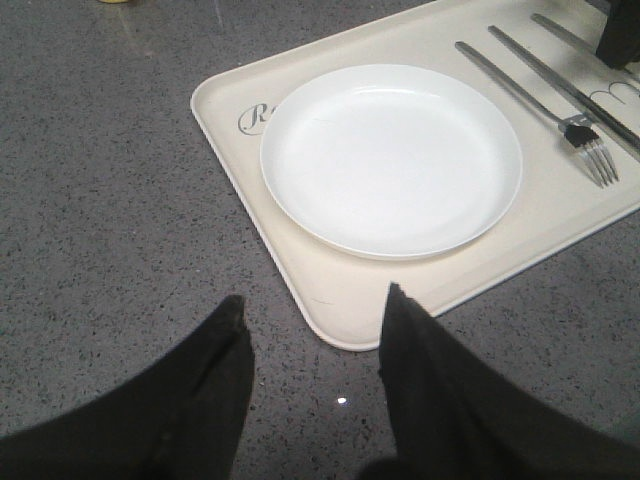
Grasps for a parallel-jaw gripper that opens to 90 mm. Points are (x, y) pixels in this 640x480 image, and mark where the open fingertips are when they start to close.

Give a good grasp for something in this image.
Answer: [[247, 198], [308, 184]]

